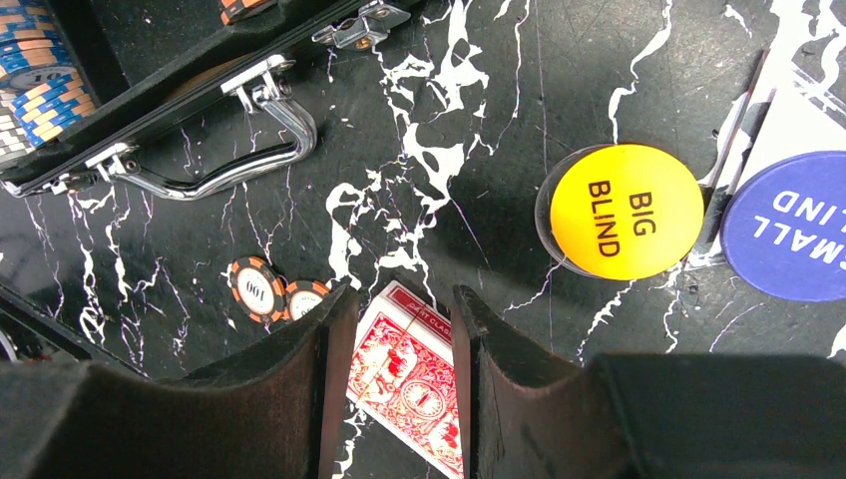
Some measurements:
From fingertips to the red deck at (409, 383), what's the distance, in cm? 7.1 centimeters
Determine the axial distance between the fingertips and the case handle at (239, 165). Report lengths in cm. 8.1 centimeters
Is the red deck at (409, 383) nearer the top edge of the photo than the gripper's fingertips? nope
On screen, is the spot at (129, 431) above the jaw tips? nope
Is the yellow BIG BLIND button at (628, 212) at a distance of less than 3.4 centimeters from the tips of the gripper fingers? nope
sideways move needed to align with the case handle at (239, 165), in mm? left: 80 millimeters
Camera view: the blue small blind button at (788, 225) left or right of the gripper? right
